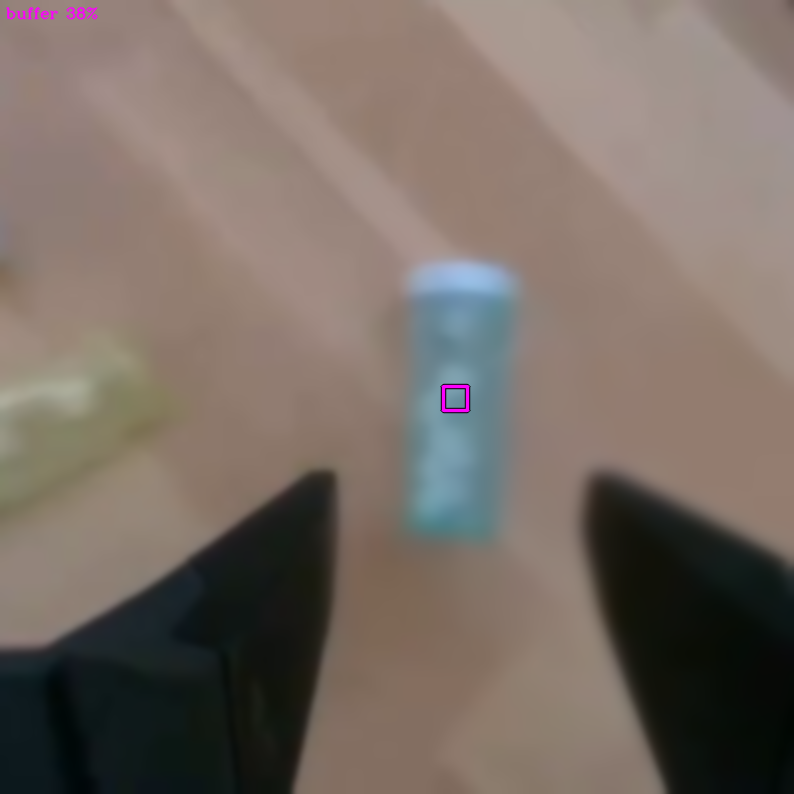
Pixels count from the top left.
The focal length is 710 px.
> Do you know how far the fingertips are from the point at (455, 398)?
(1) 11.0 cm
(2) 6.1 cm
(2) 6.1 cm
